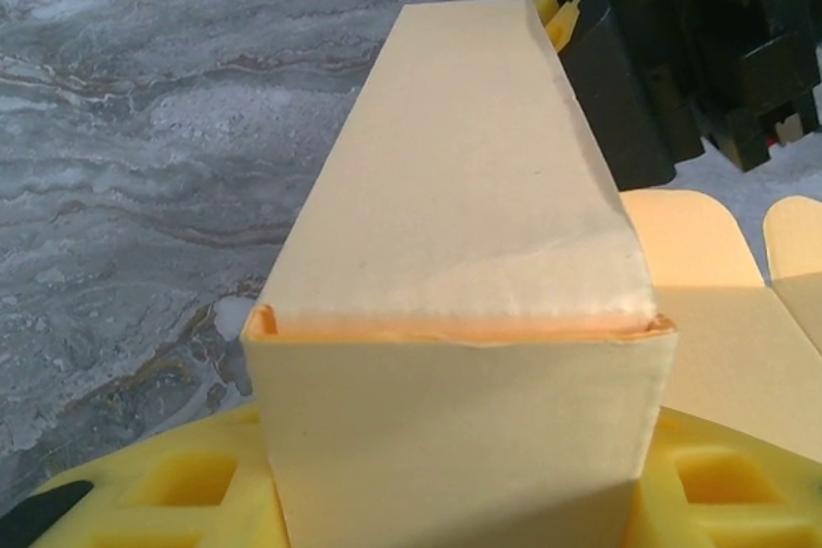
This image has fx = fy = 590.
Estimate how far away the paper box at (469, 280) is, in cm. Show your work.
Real span ≈ 3.7 cm
Edges: (268, 280), (650, 280)
Span in pixels = 650 − 268 = 382 px
Distance = focal length × real span / span in pixels = 590 × 3.7 / 382 = 5.7 cm
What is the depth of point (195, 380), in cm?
22.1
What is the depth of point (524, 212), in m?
0.07
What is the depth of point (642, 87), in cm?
16.7
